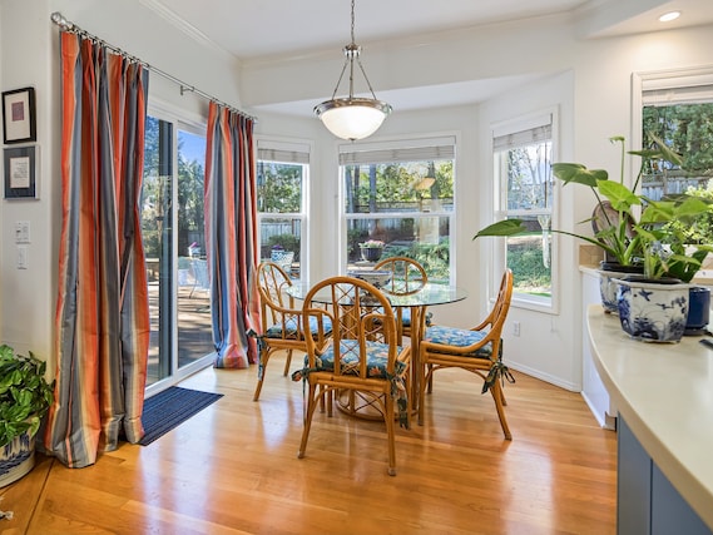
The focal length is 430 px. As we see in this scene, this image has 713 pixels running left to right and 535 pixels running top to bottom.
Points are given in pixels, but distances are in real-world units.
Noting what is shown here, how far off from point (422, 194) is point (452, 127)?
69 centimetres

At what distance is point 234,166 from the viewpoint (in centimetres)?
366

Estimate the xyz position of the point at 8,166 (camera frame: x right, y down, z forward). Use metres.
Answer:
(-1.81, -0.53, 2.15)

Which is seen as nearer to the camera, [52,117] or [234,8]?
[52,117]

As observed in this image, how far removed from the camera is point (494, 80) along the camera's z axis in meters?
3.40

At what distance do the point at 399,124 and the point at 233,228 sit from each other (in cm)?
192

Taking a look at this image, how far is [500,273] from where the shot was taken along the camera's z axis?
12.9 ft

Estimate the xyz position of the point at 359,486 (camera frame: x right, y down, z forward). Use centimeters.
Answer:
(1, 102, 198)

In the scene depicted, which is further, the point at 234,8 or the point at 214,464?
the point at 234,8

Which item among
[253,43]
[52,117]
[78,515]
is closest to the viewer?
[78,515]

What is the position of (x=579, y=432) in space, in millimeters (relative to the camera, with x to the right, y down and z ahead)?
(1304, 969, 2557)

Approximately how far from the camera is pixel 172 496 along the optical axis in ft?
6.18

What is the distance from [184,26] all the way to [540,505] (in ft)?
12.1

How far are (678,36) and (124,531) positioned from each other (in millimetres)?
4250

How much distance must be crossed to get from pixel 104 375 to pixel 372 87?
290 centimetres

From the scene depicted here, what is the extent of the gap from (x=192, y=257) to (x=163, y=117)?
1088 millimetres

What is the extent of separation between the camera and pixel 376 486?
1.99m

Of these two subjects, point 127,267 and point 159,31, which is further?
point 159,31

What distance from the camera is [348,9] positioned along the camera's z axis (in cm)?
299

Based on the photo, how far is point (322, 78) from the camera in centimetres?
372

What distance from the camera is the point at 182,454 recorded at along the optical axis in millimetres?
2242

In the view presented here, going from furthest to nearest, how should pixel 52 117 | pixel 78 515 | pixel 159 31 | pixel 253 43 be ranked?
pixel 253 43 > pixel 159 31 > pixel 52 117 > pixel 78 515

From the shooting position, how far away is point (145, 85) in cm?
260
